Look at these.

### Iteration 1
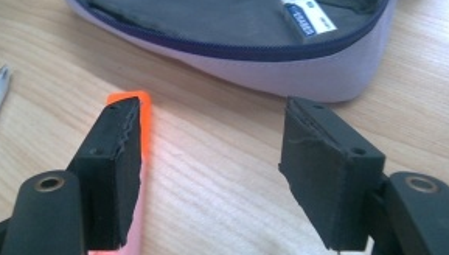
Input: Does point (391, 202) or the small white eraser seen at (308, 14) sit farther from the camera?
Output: The small white eraser seen at (308, 14)
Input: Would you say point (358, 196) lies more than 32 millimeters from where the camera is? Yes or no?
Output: Yes
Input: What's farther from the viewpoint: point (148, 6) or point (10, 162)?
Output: Point (148, 6)
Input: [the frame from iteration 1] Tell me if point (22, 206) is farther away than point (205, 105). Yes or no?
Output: No

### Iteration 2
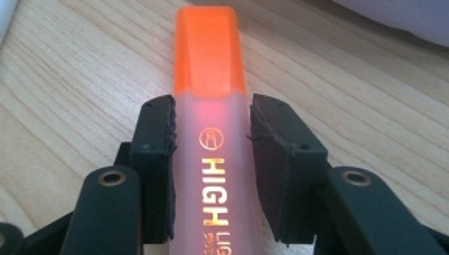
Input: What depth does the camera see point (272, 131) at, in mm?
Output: 79 millimeters
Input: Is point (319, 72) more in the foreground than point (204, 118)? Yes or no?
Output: No
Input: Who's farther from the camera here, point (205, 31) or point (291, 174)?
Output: Point (205, 31)
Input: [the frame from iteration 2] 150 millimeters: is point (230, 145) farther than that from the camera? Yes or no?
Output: No

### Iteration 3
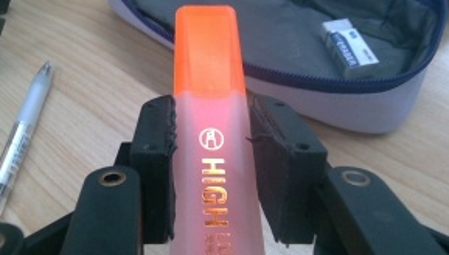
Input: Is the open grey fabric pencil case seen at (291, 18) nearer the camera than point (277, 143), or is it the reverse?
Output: Point (277, 143)
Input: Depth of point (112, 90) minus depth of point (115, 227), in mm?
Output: 152 millimeters
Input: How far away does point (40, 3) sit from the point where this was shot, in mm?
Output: 263 millimeters
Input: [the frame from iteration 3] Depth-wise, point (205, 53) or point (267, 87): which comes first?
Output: Point (205, 53)

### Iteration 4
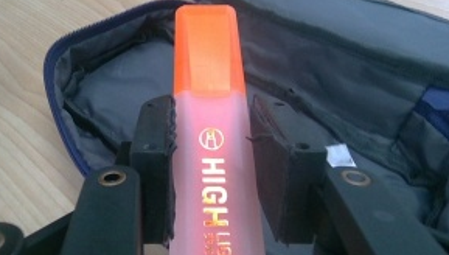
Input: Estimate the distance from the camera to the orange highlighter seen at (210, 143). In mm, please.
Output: 90 millimeters
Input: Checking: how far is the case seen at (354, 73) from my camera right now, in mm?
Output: 194 millimeters
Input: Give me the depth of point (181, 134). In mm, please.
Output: 90 millimeters
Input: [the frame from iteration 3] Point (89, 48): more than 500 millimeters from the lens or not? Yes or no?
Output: No
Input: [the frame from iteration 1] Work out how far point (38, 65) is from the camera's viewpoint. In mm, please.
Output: 213 millimeters
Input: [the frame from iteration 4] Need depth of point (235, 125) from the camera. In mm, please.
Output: 93 millimeters
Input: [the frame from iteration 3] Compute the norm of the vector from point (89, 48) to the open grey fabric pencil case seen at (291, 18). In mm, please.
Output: 147 millimeters
